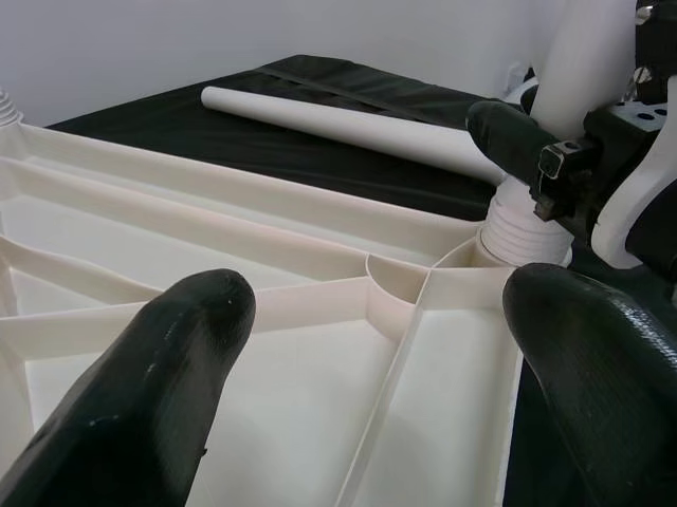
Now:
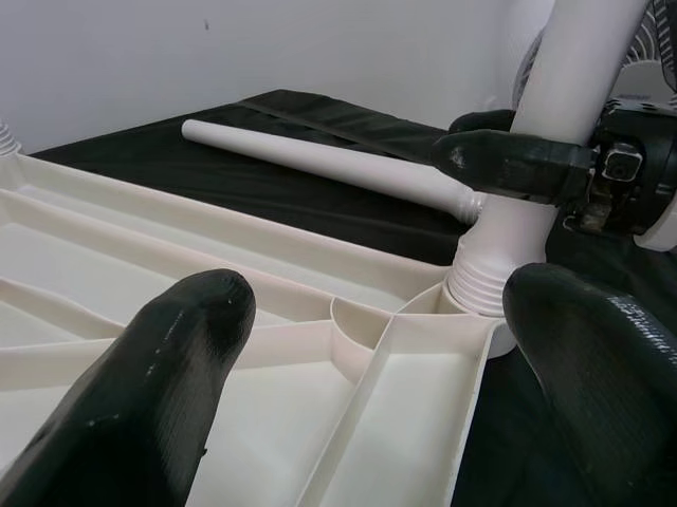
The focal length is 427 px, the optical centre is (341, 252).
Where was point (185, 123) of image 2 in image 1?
[204, 90]
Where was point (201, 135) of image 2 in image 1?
[221, 103]
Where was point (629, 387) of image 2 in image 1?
on the gripper
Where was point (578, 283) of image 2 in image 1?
on the gripper
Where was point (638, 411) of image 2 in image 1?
on the gripper
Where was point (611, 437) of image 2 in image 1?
on the gripper
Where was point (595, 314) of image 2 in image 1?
on the gripper
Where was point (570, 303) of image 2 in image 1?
on the gripper
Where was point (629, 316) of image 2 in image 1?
on the gripper
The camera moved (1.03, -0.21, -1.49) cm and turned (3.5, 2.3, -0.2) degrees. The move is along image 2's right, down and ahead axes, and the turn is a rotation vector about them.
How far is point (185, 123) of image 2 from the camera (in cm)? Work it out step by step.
Same point in image 1: (204, 90)
Lens distortion: small
Corrected for the turn = (204, 90) rotated by (-3.5, -2.3, 0.2) degrees = (188, 117)
Parallax in y = 117 − 123 = -6 px, too small to triangulate
Depth ≈ 55.6 cm
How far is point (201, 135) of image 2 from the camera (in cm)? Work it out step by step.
Same point in image 1: (221, 103)
Lens distortion: small
Corrected for the turn = (221, 103) rotated by (-3.5, -2.3, 0.2) degrees = (205, 130)
Parallax in y = 130 − 135 = -5 px, too small to triangulate
Depth ≈ 52.8 cm
